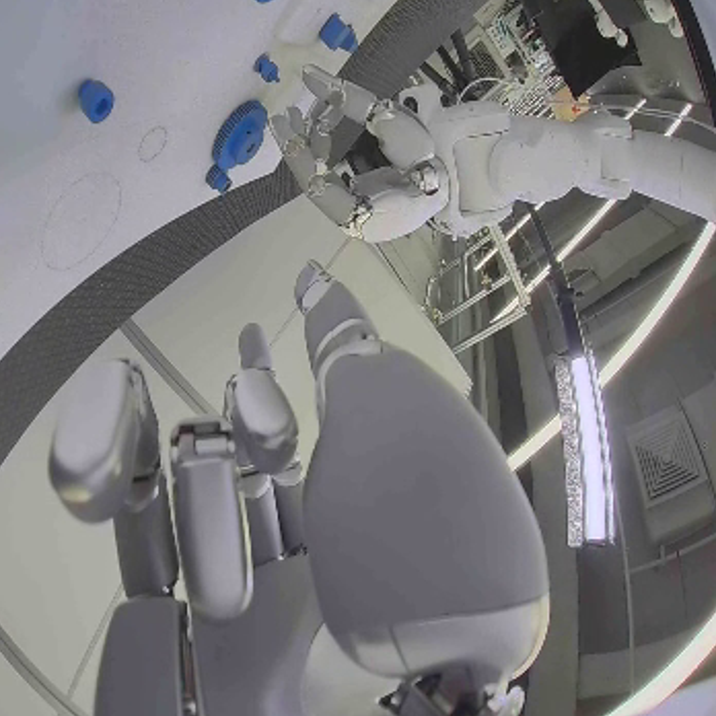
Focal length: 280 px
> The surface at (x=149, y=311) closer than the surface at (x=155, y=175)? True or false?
False.
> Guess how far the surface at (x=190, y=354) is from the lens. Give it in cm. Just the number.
91.8
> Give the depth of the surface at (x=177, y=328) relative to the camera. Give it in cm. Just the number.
88.7
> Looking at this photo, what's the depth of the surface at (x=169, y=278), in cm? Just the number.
34.4
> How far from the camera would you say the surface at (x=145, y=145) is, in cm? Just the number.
13.5
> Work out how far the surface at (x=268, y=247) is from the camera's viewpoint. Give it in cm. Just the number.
118.5
